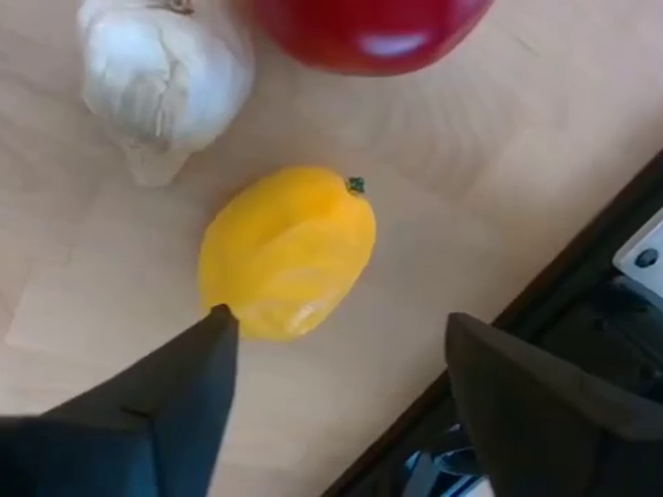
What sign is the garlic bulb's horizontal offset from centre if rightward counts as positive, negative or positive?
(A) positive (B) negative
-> B
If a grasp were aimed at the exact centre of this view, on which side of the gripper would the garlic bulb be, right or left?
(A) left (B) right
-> A
